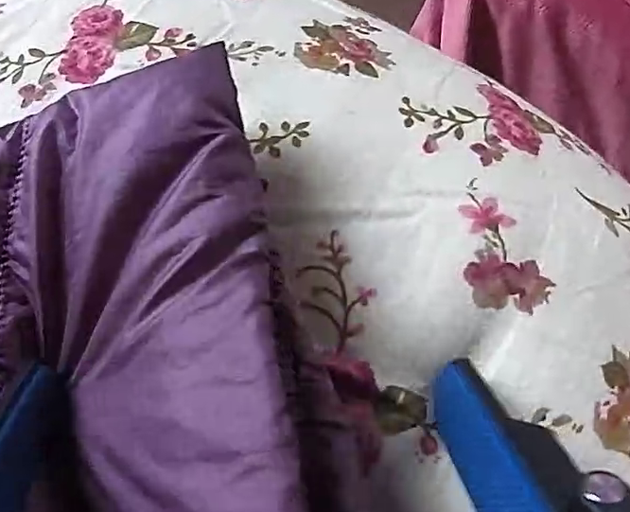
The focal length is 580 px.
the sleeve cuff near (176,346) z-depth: 9.7 cm
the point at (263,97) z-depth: 15.0 cm
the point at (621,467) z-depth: 11.6 cm
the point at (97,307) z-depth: 10.3 cm
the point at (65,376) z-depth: 10.1 cm
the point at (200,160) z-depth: 11.2 cm
